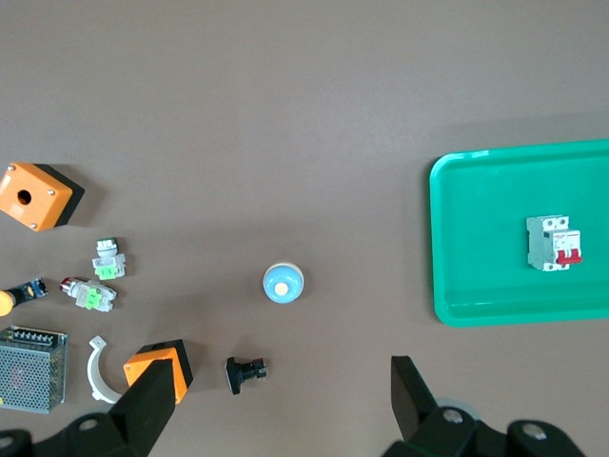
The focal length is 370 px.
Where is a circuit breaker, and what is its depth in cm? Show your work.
Location: (555, 245)
Edge pixels: (551, 216), (556, 270)
Apparent size = sqrt((556 - 551)^2 + (270 - 216)^2) = 54 px
Real size ≈ 7.8 cm
Distance = focal length * real size / apparent size = 370 * 7.8 / 54 = 53.4 cm
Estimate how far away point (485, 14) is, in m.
0.519
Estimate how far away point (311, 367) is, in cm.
61.7
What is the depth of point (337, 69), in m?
0.540
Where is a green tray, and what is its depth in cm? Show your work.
Location: (485, 192)
Edge pixels: (518, 148), (525, 322)
Apparent size = sqrt((525 - 518)^2 + (322 - 148)^2) = 174 px
Real size ≈ 26.4 cm
Distance = focal length * real size / apparent size = 370 * 26.4 / 174 = 56.1 cm
